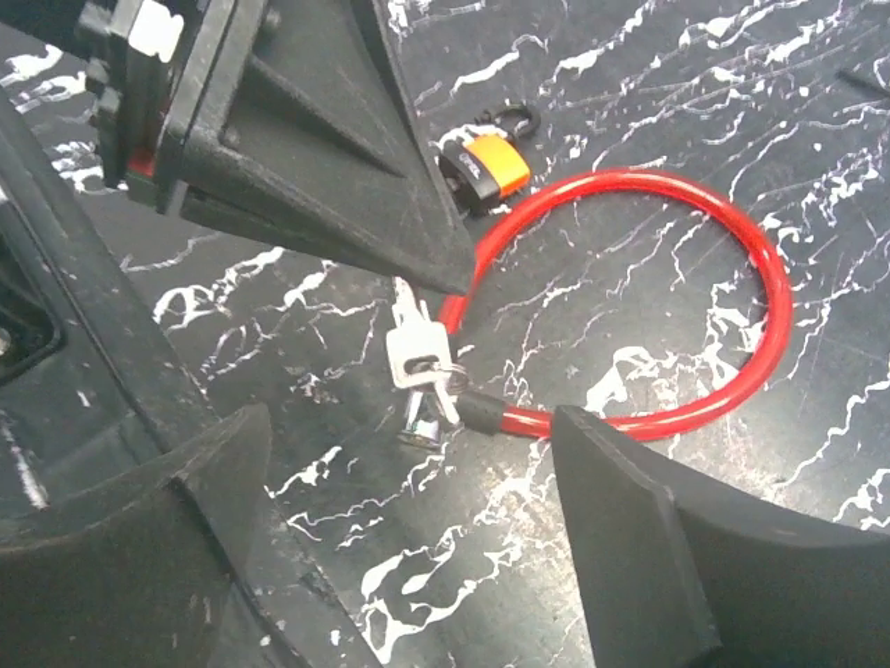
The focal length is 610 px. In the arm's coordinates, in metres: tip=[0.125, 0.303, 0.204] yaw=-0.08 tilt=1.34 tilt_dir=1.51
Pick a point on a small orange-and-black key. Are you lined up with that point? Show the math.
Small orange-and-black key: pixel (483, 167)
Where the gripper would land if lowered straight down: (440, 533)
Offset right in the picture: about 0.034 m
Offset up in the picture: about 0.208 m
Picture right, in the arm's axes = (cos(yaw), sin(yaw)) = (cos(-0.08), sin(-0.08)) = (0.997, -0.080)
Picture up, in the arm's axes = (-sin(yaw), cos(yaw)) = (0.080, 0.997)
Move = offset right * picture right + offset up * picture up = 0.034 * (0.997, -0.080) + 0.208 * (0.080, 0.997) = (0.051, 0.205) m
Target = tip + move = (0.125, 0.303) + (0.051, 0.205) = (0.176, 0.508) m
Length of the move = sqrt(0.051^2 + 0.205^2) = 0.211 m
Lined up (within 0.02 m)? 0.211 >= 0.02, so no
